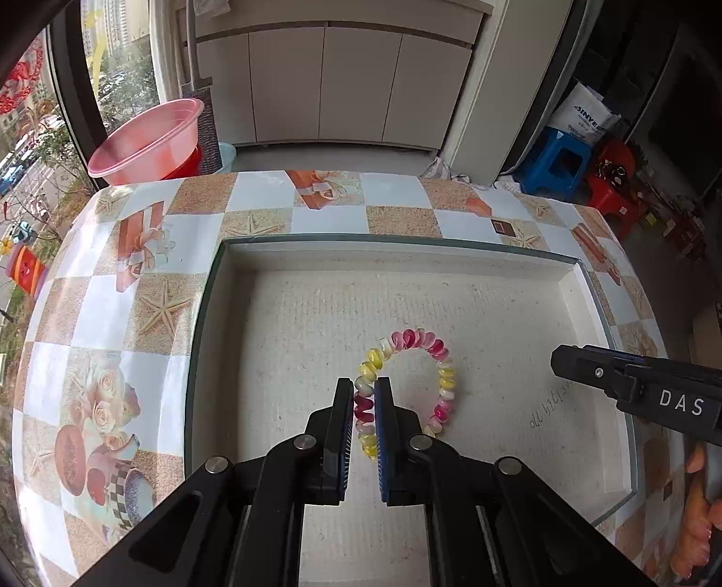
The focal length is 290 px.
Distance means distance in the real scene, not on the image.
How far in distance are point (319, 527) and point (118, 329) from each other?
0.19 m

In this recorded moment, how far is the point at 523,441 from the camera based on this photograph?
148 mm

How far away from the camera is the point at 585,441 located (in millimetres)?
149

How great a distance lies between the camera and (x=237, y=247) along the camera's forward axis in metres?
0.17

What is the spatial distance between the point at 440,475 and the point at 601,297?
0.30m

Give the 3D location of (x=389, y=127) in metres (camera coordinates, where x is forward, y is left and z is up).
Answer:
(1.146, -0.124, 0.757)

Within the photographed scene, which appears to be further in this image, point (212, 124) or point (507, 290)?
point (212, 124)

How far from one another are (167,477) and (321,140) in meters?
1.35

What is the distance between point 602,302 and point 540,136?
1.28m

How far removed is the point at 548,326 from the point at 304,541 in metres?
0.23

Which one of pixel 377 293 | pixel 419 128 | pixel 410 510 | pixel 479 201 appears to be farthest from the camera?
pixel 419 128

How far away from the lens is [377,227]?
236 millimetres

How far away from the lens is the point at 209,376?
139mm

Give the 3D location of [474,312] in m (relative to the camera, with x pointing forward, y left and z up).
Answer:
(0.197, -0.082, -0.013)

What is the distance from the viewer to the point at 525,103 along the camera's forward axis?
852 mm

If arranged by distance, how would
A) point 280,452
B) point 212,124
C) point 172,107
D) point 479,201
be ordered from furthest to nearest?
point 212,124, point 172,107, point 479,201, point 280,452

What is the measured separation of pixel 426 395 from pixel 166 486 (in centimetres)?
17.4

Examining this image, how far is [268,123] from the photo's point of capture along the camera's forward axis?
1.07m

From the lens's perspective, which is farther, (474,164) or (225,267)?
(474,164)

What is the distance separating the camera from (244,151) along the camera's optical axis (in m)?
1.19

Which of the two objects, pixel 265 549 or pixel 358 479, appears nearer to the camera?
pixel 265 549

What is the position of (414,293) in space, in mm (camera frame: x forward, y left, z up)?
(200, -38, 0)

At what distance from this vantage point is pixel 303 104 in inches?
39.95
